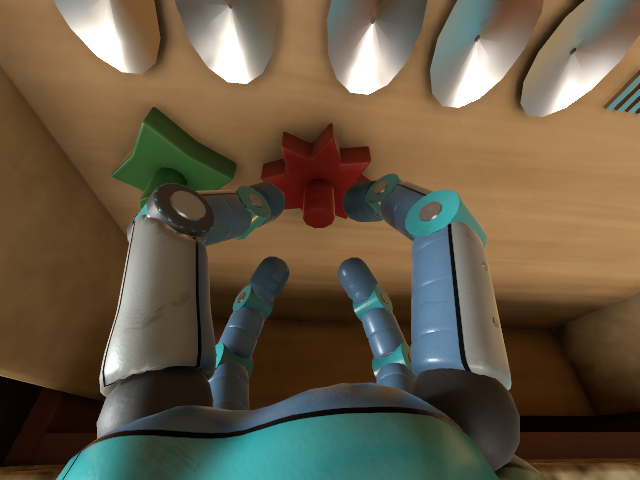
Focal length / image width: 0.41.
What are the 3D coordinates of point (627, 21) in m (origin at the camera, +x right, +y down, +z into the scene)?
(0.123, -0.088, 0.111)

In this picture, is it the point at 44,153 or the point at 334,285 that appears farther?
the point at 334,285

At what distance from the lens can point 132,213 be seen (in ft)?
0.681

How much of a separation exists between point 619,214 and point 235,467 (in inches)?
11.90

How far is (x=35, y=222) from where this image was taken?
14.8 cm

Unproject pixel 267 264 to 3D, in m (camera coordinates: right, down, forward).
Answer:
(-0.025, 0.011, 0.130)

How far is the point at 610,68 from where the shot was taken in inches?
4.84

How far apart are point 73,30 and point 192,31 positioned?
1.85 inches

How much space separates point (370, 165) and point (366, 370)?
283 millimetres

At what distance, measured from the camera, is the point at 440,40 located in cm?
11.5

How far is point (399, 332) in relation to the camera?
118 millimetres

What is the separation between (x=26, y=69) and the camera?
0.421ft

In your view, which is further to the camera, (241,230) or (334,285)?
(334,285)

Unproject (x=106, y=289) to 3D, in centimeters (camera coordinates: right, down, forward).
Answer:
(-16.1, 3.7, 20.9)

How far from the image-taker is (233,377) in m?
0.100

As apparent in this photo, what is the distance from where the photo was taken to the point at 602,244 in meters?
0.243

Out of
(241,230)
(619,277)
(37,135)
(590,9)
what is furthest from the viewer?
(619,277)

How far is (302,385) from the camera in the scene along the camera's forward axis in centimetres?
33.7

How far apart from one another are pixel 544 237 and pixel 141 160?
0.302 m

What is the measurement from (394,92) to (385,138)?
26mm

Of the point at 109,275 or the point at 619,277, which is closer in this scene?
the point at 109,275

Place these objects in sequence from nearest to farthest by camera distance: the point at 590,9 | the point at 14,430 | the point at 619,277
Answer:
the point at 590,9
the point at 14,430
the point at 619,277
